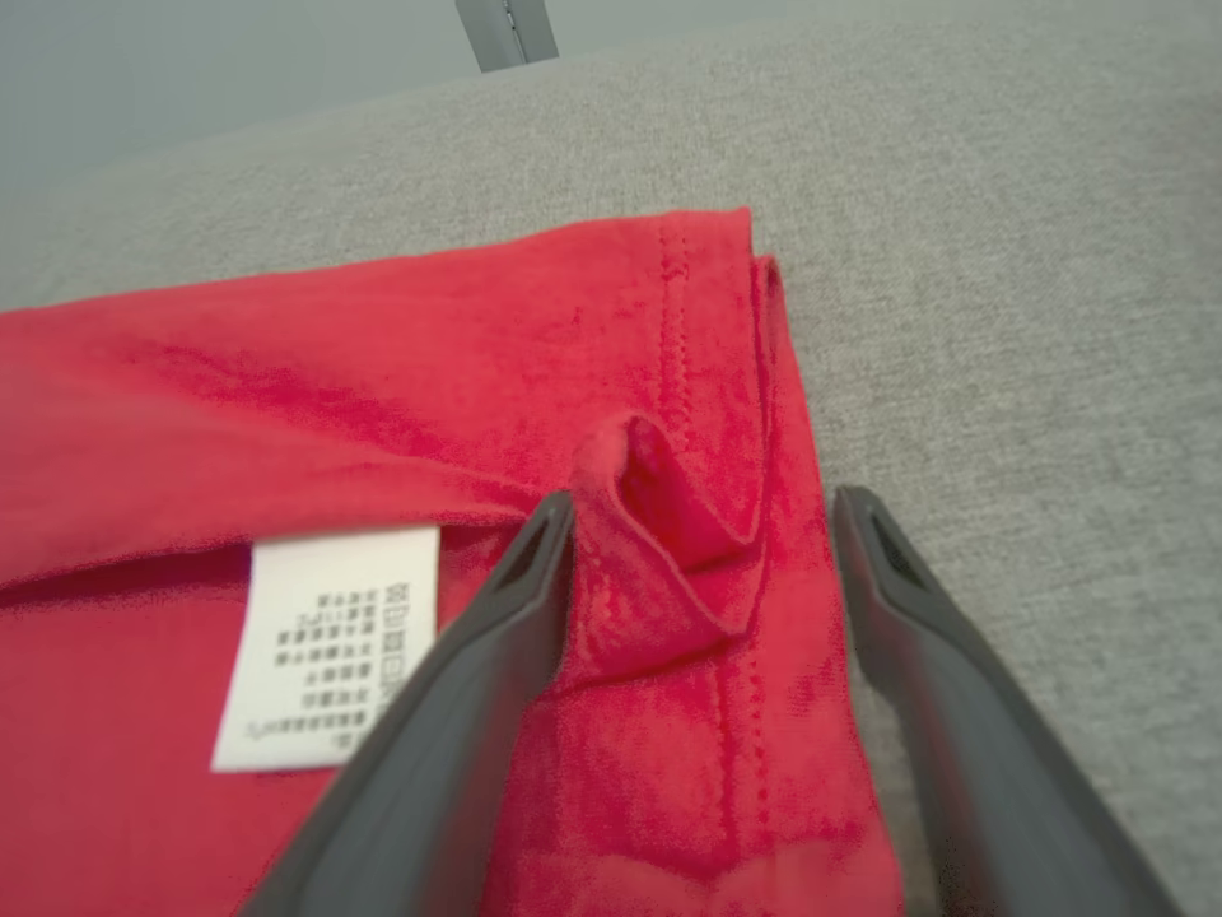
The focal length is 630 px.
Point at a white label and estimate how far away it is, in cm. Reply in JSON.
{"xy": [329, 645], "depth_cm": 8.8}
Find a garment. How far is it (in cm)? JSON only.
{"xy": [315, 383], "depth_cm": 11.8}
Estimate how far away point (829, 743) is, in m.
0.08
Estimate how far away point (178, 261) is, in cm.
19.0
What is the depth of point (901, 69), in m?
0.19
